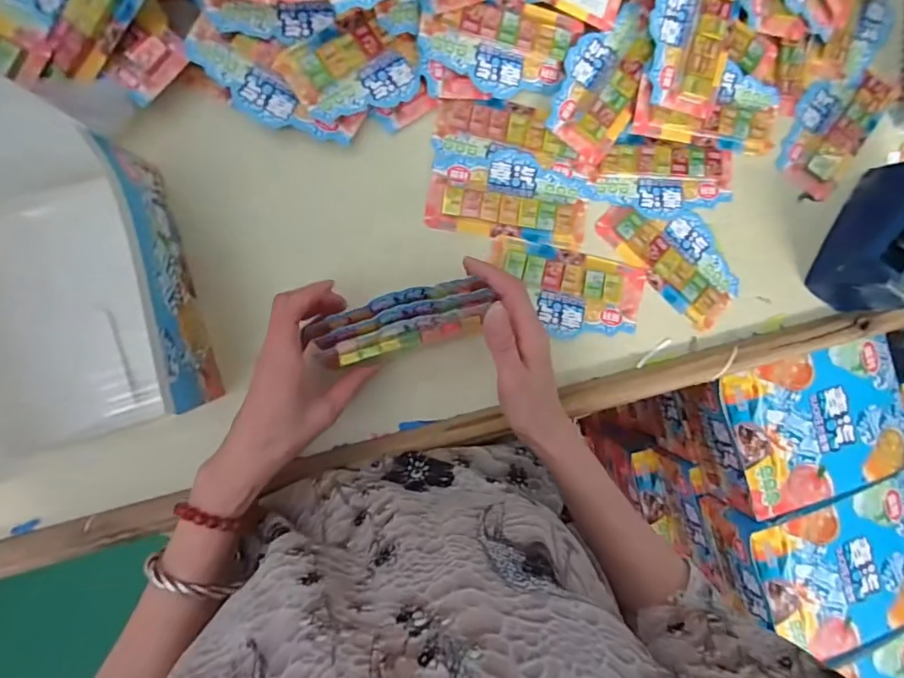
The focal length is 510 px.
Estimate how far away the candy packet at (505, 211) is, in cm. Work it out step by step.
Edges: (427, 194), (586, 219)
Actual size ≈ 14.6 cm
Size in pixels = √((586 − 427)² + (219 − 194)²) = 161 px
Depth = focal length × actual size / size in pixels = 510 × 14.6 / 161 = 46.2 cm
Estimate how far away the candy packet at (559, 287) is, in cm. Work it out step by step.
Edges: (490, 259), (643, 292)
Actual size ≈ 14.4 cm
Size in pixels = √((643 − 490)² + (292 − 259)²) = 157 px
Depth = focal length × actual size / size in pixels = 510 × 14.4 / 157 = 46.8 cm
